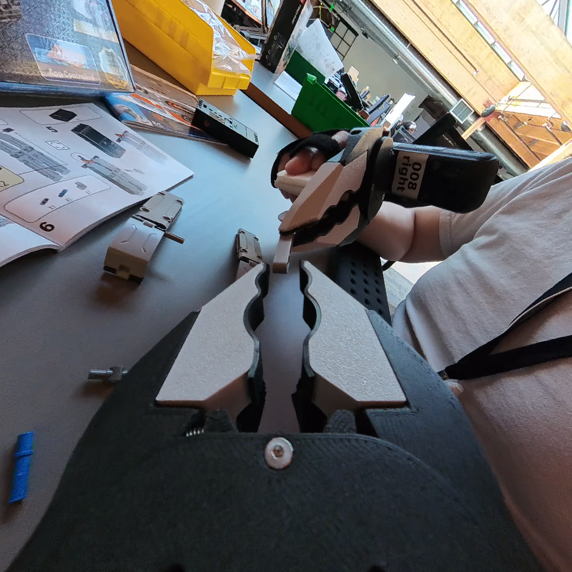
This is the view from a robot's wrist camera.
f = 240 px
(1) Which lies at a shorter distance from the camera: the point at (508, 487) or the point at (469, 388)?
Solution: the point at (508, 487)
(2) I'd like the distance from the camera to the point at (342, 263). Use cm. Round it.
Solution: approx. 33 centimeters
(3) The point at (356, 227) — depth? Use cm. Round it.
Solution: approx. 23 centimeters
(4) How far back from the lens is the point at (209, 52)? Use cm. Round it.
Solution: approx. 40 centimeters
